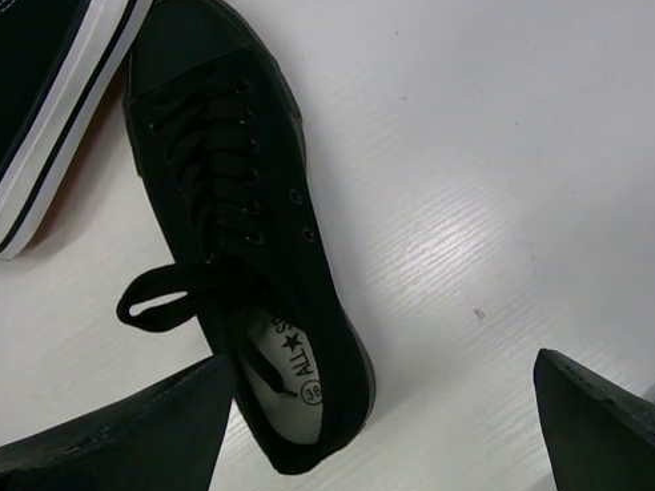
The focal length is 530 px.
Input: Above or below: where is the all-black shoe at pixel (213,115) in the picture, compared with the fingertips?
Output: In the picture, the all-black shoe at pixel (213,115) is above the fingertips.
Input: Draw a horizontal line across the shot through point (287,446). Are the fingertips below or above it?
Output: In the shot, the fingertips are above point (287,446).
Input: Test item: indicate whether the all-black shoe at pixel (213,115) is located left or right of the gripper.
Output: left
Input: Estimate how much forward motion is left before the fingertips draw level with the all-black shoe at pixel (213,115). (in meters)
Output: Still 0.147 m.
